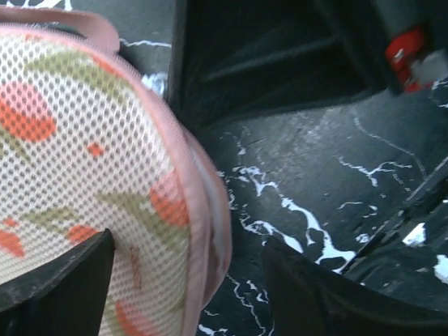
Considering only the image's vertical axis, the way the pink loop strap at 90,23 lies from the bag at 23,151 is up.
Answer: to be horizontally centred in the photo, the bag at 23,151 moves right.
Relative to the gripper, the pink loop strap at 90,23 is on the left.
